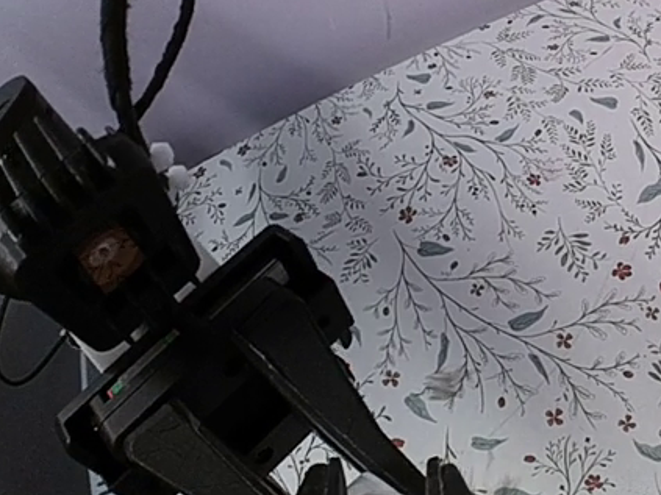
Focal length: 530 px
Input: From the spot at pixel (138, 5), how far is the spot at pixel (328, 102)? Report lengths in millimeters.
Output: 266
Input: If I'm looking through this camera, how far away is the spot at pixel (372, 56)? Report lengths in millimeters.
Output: 706
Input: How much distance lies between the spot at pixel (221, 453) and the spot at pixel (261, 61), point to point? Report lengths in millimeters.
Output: 612
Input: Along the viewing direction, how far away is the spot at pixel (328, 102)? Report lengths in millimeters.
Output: 651
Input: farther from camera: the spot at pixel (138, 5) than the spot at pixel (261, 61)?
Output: no
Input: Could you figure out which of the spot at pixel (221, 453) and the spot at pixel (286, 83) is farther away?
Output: spot at pixel (286, 83)
